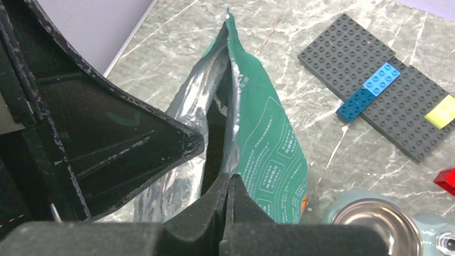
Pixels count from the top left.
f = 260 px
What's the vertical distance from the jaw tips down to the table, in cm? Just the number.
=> 34.8
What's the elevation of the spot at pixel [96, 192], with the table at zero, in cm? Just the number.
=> 38.5
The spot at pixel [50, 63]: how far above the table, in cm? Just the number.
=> 41.8
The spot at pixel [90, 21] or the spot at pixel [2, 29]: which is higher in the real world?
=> spot at pixel [2, 29]
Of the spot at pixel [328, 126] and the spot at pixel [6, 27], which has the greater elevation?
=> spot at pixel [6, 27]
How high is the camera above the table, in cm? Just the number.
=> 49.6
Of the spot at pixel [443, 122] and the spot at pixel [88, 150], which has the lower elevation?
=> spot at pixel [443, 122]
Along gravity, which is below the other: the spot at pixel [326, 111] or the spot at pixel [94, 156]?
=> spot at pixel [326, 111]
